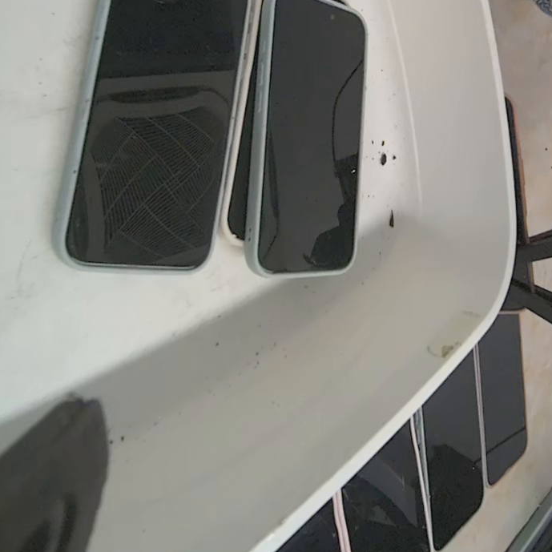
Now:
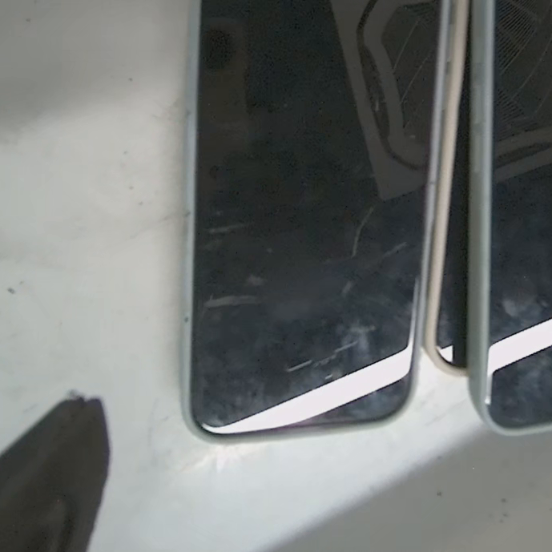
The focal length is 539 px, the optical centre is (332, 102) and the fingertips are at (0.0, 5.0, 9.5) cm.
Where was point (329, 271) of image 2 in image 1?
[164, 164]
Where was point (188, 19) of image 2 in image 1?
out of view
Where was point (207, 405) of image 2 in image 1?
[75, 242]
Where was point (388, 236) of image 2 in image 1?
[200, 153]
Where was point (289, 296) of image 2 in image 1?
[141, 171]
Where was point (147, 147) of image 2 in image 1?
[56, 59]
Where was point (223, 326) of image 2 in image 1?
[96, 183]
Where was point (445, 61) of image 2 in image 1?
[244, 52]
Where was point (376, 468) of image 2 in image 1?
[178, 319]
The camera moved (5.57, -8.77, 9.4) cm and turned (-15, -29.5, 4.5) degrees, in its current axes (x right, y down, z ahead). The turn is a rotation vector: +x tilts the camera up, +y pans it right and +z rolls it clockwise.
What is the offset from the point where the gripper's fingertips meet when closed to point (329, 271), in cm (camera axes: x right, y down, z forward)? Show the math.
Same point in image 1: (164, 164)
Lens distortion: small
With the camera's turn undone = (164, 164) rotated by (15, 29.5, -4.5) degrees = (449, 21)
Shift in y = 21 - 271 = -250 px
Pixels from centre = 21 - 102 = -81 px
Depth = (focal length * move down - pixels from centre * move ahead) / shift = (539 * (-8.77) - (-81) * 9.4) / (-250) = (-4727.03 - (-761.4)) / (-250) = -3965.63 / (-250) = 15.9 cm
Right of the camera ~ -0.1 cm
Down from the camera ~ 4.7 cm
Offset = (right, down, depth) - fingertips = (-0.1, 4.7, 15.9) - (0.0, 5.0, 9.5) = (-0.1, -0.3, 6.4) cm
Between the fingers? no
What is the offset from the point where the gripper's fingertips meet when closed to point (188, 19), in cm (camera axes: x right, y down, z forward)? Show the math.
Same point in image 1: out of view, so can't triangulate
Estimated depth ~ 14.9 cm
Right of the camera = (x - centre x) * depth / focal length = (188 - 332) * 14.9 / 539 = -4.0 cm
Down from the camera = (y - centre y) * depth / focal length = (19 - 102) * 14.9 / 539 = -2.3 cm
Offset = (right, down, depth) - fingertips = (-4.0, -2.3, 14.9) - (0.0, 5.0, 9.5) = (-4.0, -7.3, 5.4) cm
Between the fingers? no
